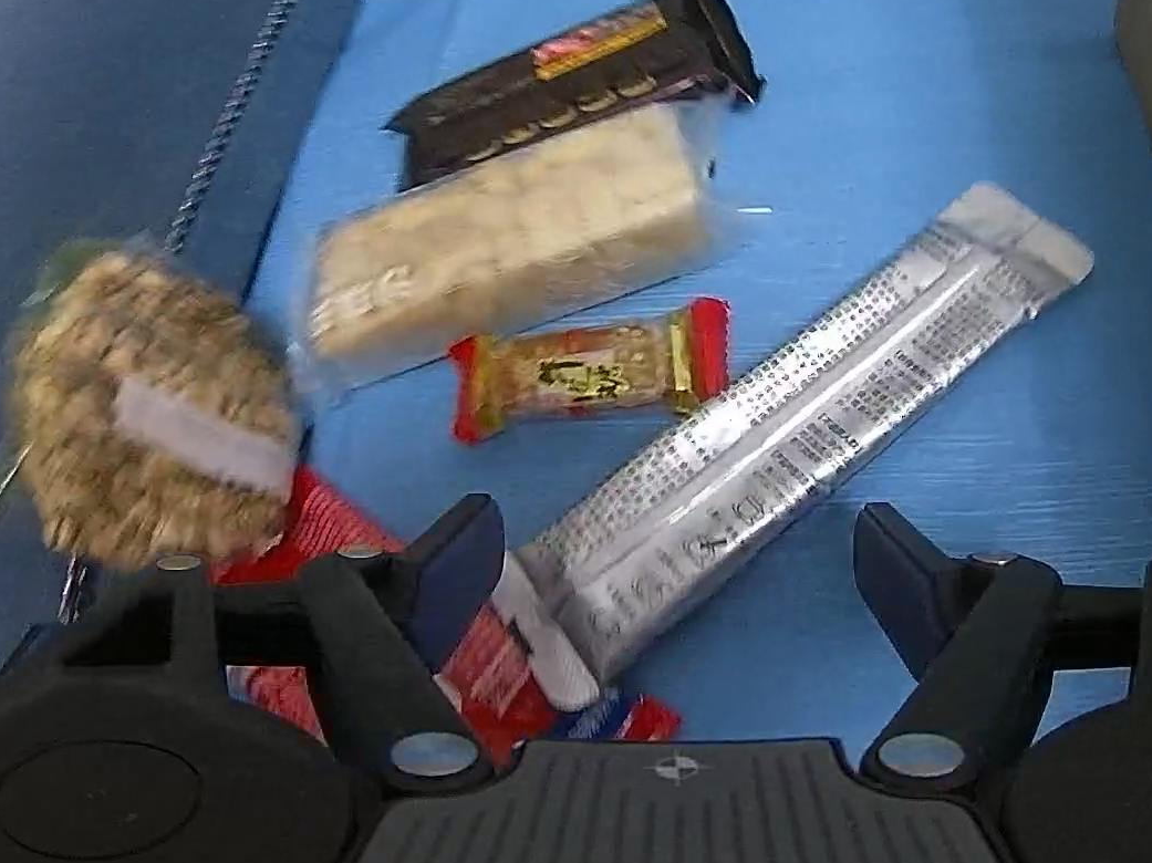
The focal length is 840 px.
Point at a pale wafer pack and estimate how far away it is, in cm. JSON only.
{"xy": [511, 243], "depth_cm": 20.1}
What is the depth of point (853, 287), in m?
0.199
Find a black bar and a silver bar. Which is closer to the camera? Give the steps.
Black bar: at (578, 78), depth ≈ 23.5 cm
Silver bar: at (799, 420), depth ≈ 18.3 cm
Compare the depths: 18.3 < 23.5
Closer: silver bar
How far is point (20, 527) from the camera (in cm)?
15.6
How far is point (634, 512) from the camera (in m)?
0.178
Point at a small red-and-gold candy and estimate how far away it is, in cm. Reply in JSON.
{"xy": [591, 378], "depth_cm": 19.6}
